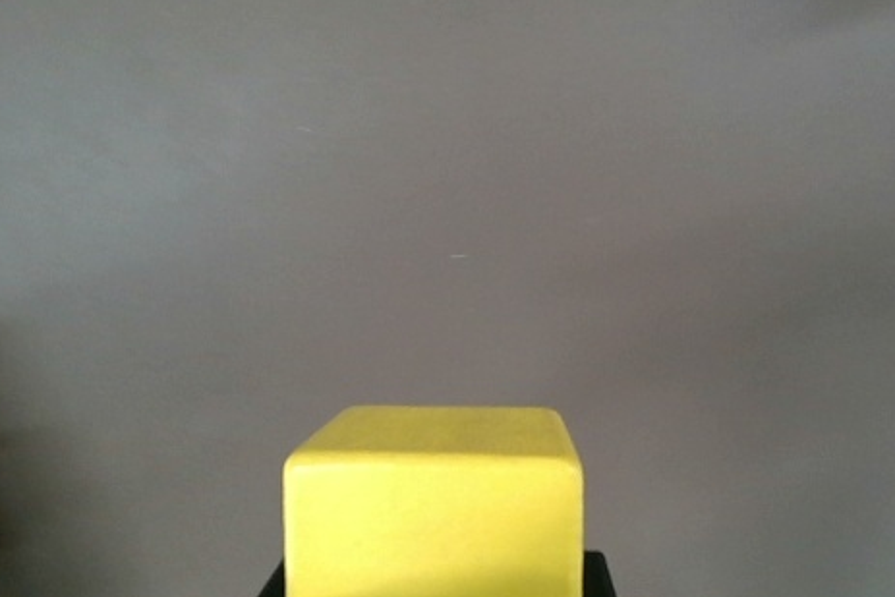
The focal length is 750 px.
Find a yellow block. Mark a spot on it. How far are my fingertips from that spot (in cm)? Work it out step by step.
Where the fingertips would meet: at (450, 592), depth: about 16.4 cm
Yellow block: at (432, 518), depth: about 12.3 cm
Ahead = object depth - fingertip depth = 12.3 - 16.4 = -4.1 cm
Right of the fingertips: about 0.0 cm
Down from the fingertips: about -2.7 cm
Total distance = sqrt(ahead^2 + right^2 + down^2) = sqrt((-4.1)^2 + 0.0^2 + (-2.7)^2) = 4.9 cm
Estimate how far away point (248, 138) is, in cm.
53.8
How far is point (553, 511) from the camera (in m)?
0.122
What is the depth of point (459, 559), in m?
0.123
